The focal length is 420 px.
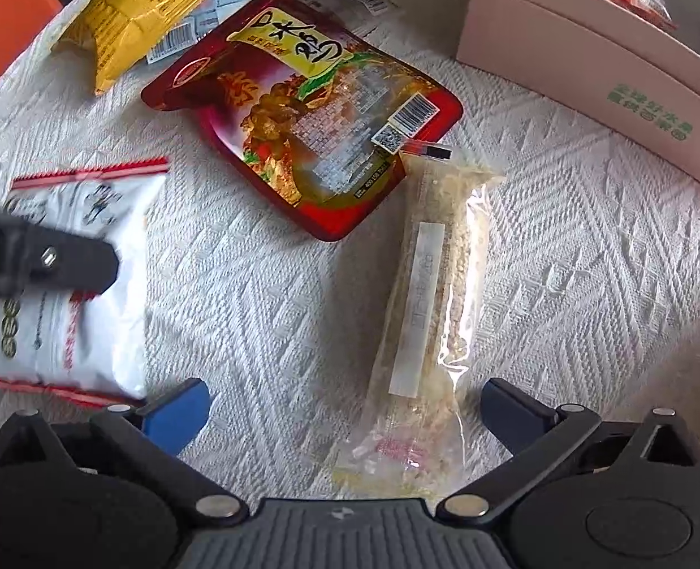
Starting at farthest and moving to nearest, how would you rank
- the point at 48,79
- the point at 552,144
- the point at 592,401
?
the point at 48,79 → the point at 552,144 → the point at 592,401

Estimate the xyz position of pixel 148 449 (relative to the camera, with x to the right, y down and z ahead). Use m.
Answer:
(-0.038, 0.032, 0.070)

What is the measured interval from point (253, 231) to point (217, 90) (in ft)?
0.220

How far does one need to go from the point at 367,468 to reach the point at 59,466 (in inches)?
4.38

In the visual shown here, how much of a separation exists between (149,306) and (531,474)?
15.2cm

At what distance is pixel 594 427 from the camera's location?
0.077 meters

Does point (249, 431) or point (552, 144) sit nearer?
point (249, 431)

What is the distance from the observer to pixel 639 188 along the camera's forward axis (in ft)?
0.559

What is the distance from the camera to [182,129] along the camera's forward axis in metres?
0.183

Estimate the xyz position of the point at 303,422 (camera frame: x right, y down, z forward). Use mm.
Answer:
(-17, 51, 149)

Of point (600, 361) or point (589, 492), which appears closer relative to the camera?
point (589, 492)

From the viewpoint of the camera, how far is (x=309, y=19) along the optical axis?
0.186 metres

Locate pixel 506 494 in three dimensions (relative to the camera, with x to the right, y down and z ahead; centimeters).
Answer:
(2.6, 3.4, 6.0)

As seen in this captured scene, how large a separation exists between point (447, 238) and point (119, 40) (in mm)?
190

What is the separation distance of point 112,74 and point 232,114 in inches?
3.37

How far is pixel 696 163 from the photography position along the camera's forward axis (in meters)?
0.162

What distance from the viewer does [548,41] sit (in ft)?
0.495

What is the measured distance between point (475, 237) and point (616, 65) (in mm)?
109

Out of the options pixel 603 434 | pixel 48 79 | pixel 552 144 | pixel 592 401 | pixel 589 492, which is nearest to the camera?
pixel 589 492

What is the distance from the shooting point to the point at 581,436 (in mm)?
74

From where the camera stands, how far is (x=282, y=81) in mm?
168

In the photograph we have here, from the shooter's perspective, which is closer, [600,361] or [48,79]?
[600,361]

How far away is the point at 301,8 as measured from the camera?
19.0cm
